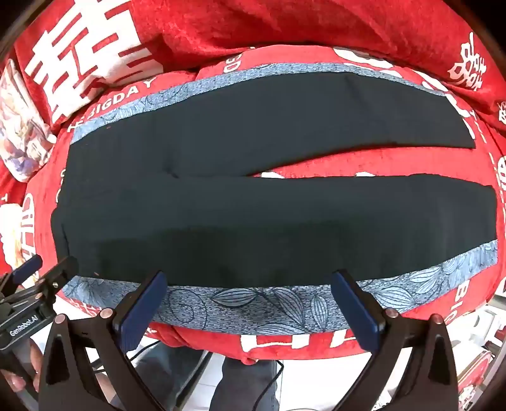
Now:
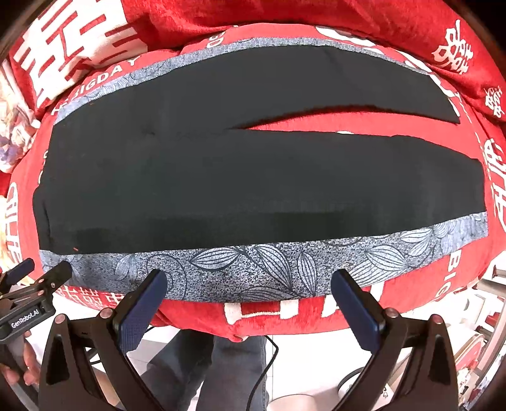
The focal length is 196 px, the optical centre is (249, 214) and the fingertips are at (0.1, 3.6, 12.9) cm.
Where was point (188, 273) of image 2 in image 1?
[208, 308]
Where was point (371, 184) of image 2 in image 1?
[386, 227]
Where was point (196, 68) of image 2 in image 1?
[214, 97]
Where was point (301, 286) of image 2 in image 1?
[313, 323]
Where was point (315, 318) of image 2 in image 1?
[324, 348]
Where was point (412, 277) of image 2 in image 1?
[418, 311]
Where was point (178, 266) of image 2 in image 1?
[199, 302]
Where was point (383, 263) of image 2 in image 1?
[390, 302]
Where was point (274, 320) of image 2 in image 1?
[286, 349]
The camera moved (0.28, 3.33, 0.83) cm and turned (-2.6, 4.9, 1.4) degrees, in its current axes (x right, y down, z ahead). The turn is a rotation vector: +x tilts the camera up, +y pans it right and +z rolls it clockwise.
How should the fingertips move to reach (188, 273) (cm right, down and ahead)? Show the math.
In image 1: (208, 308)
Lens distortion: too large to triangulate
Depth ≈ 16.5 cm
Right of the camera ≈ -5.6 cm
Down from the camera ≈ 5.3 cm
From the fingertips = (right, down, depth) − fingertips = (-5.6, 5.3, 16.5) − (0.1, 3.6, 12.9) = (-5.7, 1.7, 3.6) cm
Would closing now pinch that exact spot? no
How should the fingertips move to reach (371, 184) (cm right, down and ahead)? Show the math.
In image 1: (386, 227)
Lens distortion: too large to triangulate
Depth ≈ 16.7 cm
Right of the camera ≈ 12.2 cm
Down from the camera ≈ -3.0 cm
From the fingertips = (right, down, depth) − fingertips = (12.2, -3.0, 16.7) − (0.1, 3.6, 12.9) = (12.1, -6.6, 3.8) cm
Would closing now pinch that exact spot? no
